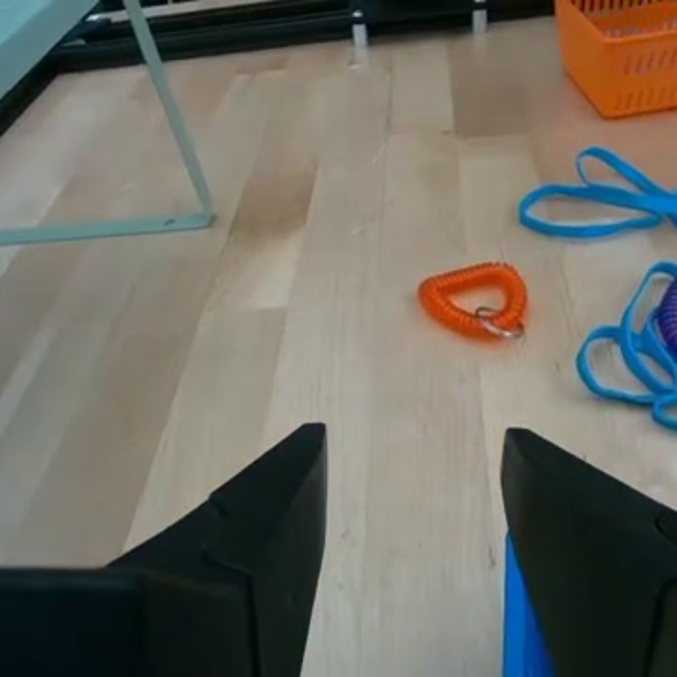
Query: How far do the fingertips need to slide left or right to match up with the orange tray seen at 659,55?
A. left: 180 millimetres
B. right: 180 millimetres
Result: B.
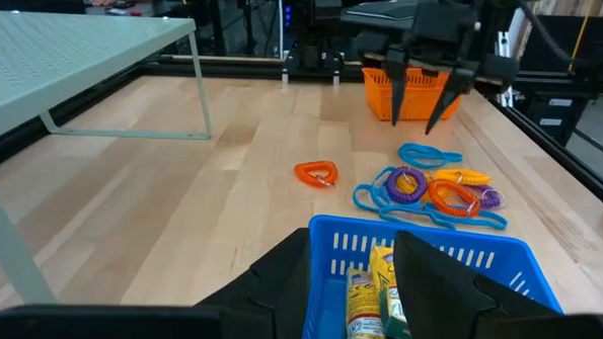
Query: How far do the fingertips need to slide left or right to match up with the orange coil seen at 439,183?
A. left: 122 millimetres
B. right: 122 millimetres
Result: B.
